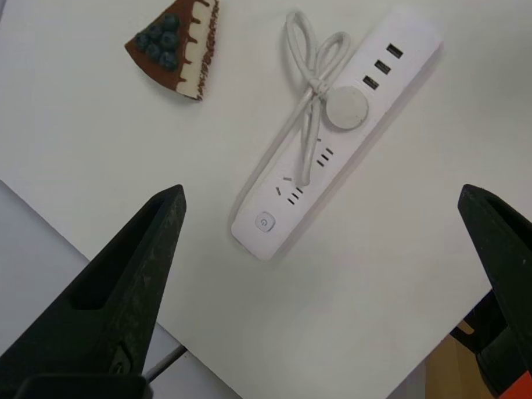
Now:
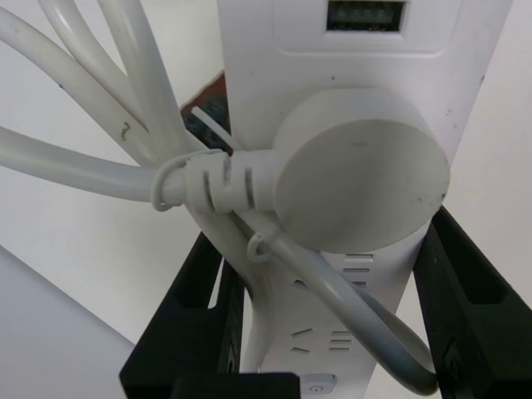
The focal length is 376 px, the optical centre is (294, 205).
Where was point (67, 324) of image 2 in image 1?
[38, 236]
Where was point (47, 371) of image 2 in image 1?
[14, 261]
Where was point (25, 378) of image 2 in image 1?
out of view
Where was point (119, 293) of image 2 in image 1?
[87, 208]
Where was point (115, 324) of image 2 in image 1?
[79, 241]
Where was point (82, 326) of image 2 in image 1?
[50, 240]
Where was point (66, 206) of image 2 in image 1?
[55, 131]
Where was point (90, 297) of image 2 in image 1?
[62, 215]
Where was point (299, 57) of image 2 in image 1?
out of view
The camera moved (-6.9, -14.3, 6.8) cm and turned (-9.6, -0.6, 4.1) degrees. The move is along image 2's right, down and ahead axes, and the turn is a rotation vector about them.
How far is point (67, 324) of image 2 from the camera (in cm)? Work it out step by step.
Same point in image 1: (38, 236)
Lens distortion: small
Without the rotation = (38, 236) rotated by (9.6, 0.6, -4.1) degrees = (45, 191)
Shift in y = 191 − 324 = -133 px
Pixels from centre = 191 − 205 = -14 px
Depth = (focal length × move down − pixels from centre × move ahead) ÷ shift = (376 × (-14.3) − (-14) × 6.8) ÷ (-133) = (-5376.8 − (-95.2)) ÷ (-133) = -5281.6 ÷ (-133) = 39.7 cm
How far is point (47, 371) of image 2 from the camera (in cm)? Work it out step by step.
Same point in image 1: (14, 261)
Lens distortion: small
Without the rotation = (14, 261) rotated by (9.6, 0.6, -4.1) degrees = (27, 217)
Shift in y = 217 − 371 = -154 px
Pixels from centre = 217 − 205 = 12 px
Depth = (focal length × move down − pixels from centre × move ahead) ÷ shift = (376 × (-14.3) − 12 × 6.8) ÷ (-154) = (-5376.8 − 81.6) ÷ (-154) = -5458.4 ÷ (-154) = 35.4 cm
